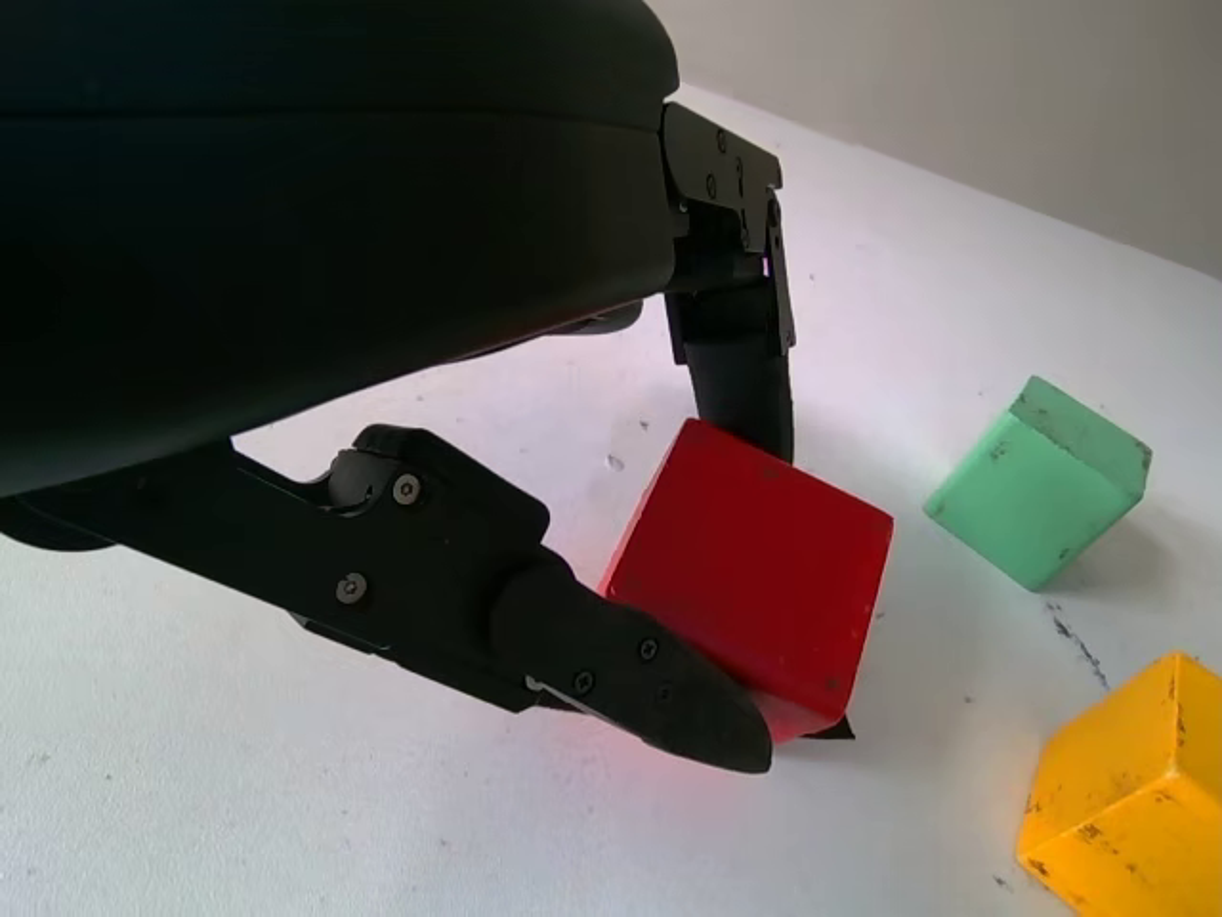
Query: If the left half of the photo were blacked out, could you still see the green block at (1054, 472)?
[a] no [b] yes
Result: b
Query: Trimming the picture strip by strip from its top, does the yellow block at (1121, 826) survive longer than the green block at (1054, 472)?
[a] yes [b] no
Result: a
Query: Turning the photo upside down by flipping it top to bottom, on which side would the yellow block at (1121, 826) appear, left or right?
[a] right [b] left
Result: a
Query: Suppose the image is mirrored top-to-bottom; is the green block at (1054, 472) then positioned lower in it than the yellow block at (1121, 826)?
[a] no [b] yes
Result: b
